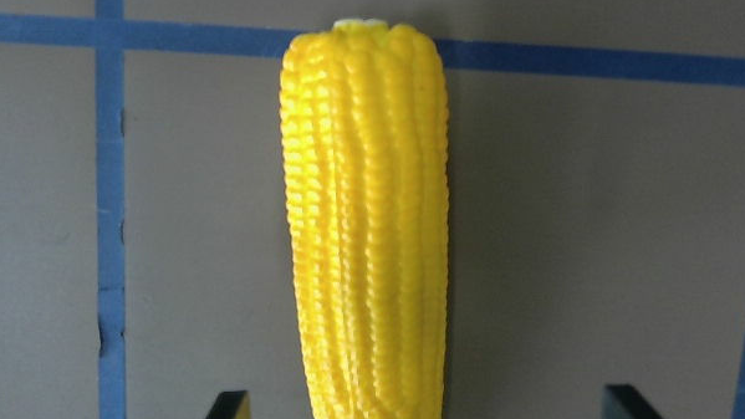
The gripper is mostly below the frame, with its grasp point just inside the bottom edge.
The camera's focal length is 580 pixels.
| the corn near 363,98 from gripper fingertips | 0.09 m |
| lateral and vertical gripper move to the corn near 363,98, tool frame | left: 0.02 m and up: 0.08 m |
